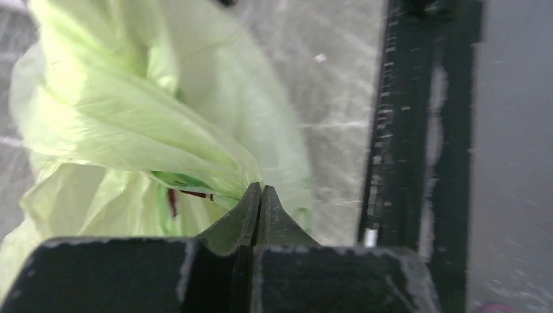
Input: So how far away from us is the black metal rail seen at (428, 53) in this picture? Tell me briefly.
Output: Roughly 355 millimetres from the viewpoint.
